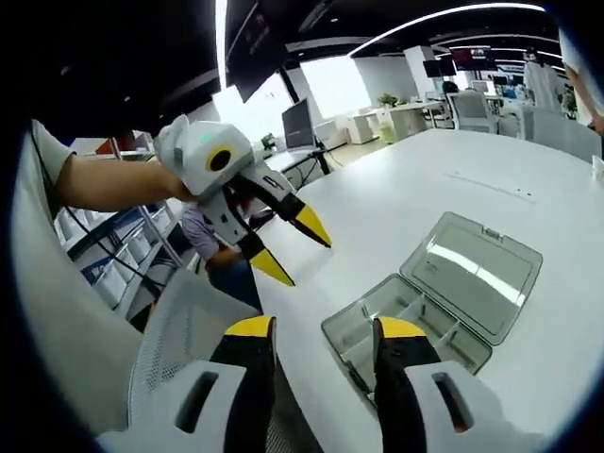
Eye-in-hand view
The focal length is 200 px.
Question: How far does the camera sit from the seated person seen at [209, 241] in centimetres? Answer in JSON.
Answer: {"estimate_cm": 79.2}

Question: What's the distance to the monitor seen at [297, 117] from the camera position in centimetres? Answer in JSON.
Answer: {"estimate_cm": 83.4}

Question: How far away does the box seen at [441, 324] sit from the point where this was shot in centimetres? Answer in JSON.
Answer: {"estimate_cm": 17.8}

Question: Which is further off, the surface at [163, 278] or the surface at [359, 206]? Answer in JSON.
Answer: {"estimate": "surface at [163, 278]"}

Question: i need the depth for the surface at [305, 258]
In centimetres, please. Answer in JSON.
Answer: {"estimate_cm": 41.7}

